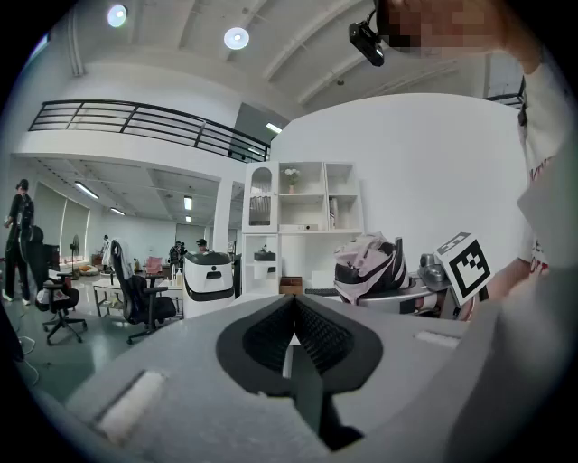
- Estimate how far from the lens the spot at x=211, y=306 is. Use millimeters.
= 1217
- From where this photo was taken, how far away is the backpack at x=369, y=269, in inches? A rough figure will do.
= 6
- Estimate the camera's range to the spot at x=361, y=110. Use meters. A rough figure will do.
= 1.20
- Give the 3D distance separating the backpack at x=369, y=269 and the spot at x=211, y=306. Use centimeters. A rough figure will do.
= 160
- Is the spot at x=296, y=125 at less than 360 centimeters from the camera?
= Yes.
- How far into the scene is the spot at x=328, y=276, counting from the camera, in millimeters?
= 1204
